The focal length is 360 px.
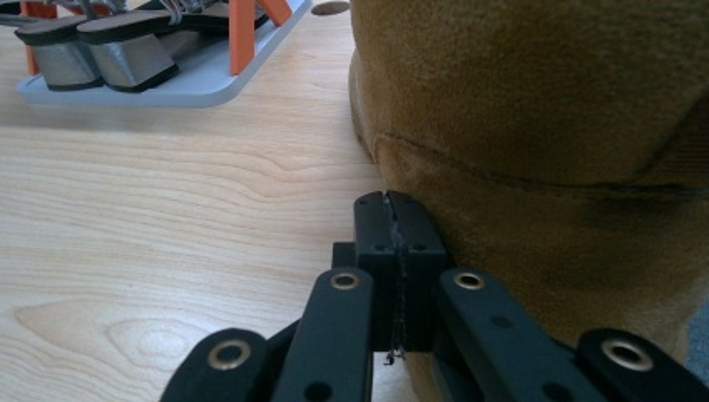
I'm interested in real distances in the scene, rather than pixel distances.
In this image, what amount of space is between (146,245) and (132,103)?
0.180 metres

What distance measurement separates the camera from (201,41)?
0.397 m

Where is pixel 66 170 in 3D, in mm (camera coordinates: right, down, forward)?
(-214, -22, 268)

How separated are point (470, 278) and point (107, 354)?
172 mm

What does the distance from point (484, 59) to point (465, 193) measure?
0.037 metres

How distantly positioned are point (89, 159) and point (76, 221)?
2.71 inches

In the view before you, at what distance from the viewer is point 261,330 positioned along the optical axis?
0.164 m

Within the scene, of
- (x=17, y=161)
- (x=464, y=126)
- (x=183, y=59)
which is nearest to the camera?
(x=464, y=126)

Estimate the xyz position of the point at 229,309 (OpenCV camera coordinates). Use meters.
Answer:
(-0.059, 0.052, 0.173)

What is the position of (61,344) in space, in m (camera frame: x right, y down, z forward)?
(-0.138, 0.068, 0.170)

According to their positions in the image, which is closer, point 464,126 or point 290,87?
point 464,126

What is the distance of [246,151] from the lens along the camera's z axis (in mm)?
258

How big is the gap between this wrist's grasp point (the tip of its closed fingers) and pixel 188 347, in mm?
113

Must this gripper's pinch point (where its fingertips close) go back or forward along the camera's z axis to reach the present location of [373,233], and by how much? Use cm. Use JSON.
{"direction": "back", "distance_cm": 2.6}

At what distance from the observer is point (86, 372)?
0.159 m

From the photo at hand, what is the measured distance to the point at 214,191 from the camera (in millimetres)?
232

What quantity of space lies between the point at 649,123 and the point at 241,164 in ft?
0.732

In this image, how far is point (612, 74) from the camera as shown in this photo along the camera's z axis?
66mm

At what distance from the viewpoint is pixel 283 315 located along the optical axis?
168mm

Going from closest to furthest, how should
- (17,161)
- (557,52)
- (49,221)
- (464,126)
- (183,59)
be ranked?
(557,52)
(464,126)
(49,221)
(17,161)
(183,59)

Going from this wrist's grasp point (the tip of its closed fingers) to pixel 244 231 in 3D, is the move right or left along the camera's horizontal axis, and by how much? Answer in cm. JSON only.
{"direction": "left", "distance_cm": 7.0}

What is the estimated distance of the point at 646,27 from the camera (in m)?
0.060

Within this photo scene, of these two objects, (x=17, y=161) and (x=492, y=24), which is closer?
(x=492, y=24)

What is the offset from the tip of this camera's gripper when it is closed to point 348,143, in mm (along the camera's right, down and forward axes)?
(-12, -46, 138)

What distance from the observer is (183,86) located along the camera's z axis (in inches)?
12.52

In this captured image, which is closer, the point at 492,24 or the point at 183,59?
the point at 492,24

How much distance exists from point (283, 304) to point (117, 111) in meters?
0.265
